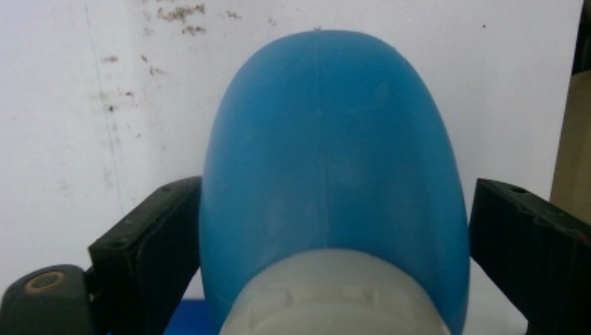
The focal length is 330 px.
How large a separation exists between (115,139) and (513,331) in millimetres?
321

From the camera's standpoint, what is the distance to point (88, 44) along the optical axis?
0.215 metres

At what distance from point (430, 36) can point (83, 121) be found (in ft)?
0.769

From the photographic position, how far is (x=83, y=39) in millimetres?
215

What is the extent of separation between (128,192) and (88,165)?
3.4 cm

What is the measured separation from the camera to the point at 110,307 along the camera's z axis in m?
0.068

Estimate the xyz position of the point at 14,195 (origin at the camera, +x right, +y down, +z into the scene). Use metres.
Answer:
(-0.210, 0.021, 0.247)

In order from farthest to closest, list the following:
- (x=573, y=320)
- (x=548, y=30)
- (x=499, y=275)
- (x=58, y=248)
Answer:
(x=58, y=248), (x=548, y=30), (x=499, y=275), (x=573, y=320)

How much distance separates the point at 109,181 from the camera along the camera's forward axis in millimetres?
237

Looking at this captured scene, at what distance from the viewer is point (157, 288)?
0.074 metres

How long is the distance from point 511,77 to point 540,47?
0.022m

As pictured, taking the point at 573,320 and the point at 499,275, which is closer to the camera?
the point at 573,320

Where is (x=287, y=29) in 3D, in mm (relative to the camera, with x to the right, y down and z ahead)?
(-5, -85, 201)

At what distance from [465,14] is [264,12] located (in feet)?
0.392

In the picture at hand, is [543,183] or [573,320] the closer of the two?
[573,320]

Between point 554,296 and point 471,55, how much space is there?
168 mm

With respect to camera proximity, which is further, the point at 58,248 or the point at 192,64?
the point at 58,248

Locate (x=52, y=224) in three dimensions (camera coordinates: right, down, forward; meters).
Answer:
(-0.185, 0.043, 0.249)

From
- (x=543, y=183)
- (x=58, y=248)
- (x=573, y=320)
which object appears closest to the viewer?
(x=573, y=320)

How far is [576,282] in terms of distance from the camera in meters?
0.062

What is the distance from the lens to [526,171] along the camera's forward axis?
20.8 cm

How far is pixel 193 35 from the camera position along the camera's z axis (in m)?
0.207

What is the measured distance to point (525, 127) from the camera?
202mm
